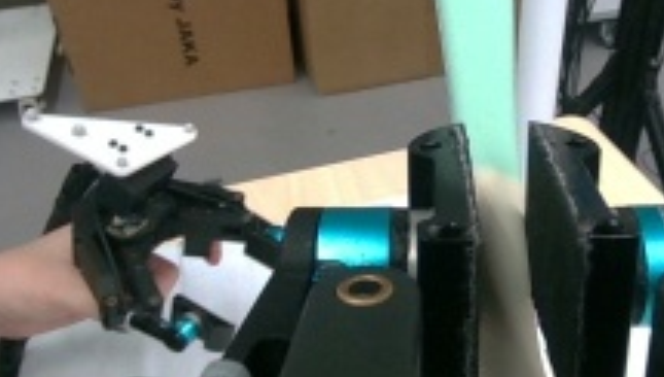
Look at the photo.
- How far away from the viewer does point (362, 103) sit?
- ~2.007 m
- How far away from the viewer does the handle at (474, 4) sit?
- ~0.148 m
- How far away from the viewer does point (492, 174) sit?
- ~0.127 m
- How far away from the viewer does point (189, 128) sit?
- ~0.431 m
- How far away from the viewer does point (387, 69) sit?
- ~2.046 m
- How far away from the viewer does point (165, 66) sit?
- ~2.003 m
